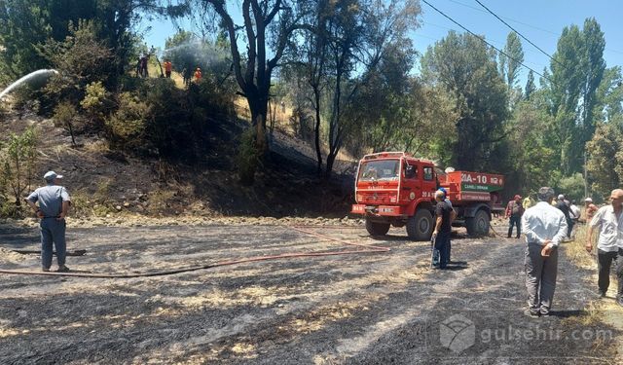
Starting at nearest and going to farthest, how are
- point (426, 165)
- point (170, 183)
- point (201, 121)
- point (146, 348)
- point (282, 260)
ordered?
point (146, 348), point (282, 260), point (426, 165), point (170, 183), point (201, 121)

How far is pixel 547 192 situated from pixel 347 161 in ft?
96.0

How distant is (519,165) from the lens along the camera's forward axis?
40594mm

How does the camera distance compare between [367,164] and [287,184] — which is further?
[287,184]

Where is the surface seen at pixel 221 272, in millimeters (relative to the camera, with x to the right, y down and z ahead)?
(-1704, 1695, 8844)

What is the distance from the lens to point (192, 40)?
3136 centimetres

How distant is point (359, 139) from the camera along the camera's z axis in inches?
1101

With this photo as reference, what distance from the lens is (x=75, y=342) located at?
16.4 ft

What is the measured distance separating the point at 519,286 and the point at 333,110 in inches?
784

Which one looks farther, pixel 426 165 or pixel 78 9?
pixel 78 9

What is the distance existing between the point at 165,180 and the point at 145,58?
11617 millimetres

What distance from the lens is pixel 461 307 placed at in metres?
6.67

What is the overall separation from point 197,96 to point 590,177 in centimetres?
4522

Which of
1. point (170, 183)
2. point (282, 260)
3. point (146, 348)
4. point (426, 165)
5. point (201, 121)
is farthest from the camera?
point (201, 121)

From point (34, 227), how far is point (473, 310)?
42.7 feet

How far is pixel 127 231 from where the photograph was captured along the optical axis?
14133 millimetres

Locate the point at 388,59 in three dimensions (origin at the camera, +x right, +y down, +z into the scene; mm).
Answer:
(4195, -6649, 25328)

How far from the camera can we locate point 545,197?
6.51 m

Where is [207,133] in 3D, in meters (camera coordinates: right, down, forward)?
(-5.77, -2.71, 25.98)

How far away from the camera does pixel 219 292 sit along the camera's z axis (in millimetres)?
7277

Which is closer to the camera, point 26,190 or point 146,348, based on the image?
point 146,348

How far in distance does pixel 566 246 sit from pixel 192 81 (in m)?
20.2

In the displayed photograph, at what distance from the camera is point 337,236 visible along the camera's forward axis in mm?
15477
